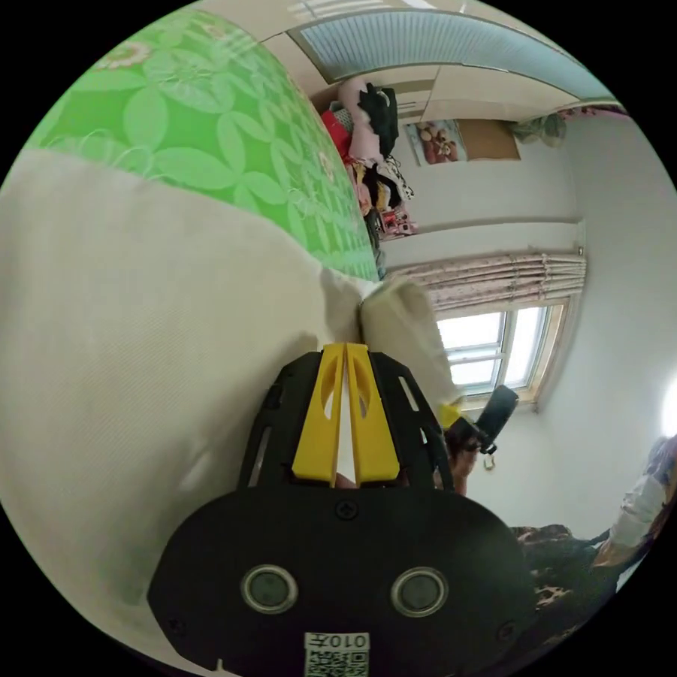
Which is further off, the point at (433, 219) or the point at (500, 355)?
It's the point at (500, 355).
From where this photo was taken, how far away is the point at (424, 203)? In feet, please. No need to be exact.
It's roughly 5 ft from the lens.
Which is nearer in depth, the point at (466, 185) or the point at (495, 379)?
Should be the point at (466, 185).
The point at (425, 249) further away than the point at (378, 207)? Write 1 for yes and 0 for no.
1
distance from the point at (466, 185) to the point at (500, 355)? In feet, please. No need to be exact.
Close to 7 ft.
